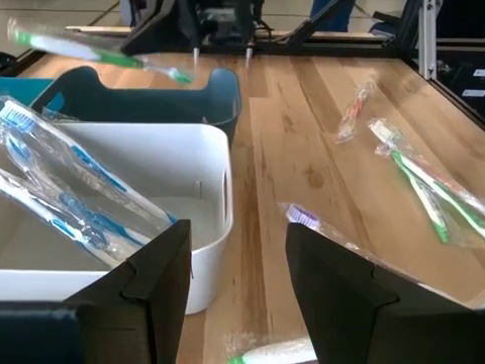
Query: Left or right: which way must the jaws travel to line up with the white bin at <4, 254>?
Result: left
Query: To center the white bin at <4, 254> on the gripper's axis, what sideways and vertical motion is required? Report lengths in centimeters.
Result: left by 18.2 cm / down by 9.1 cm
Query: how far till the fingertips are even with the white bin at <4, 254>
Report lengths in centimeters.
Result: about 13.7 cm
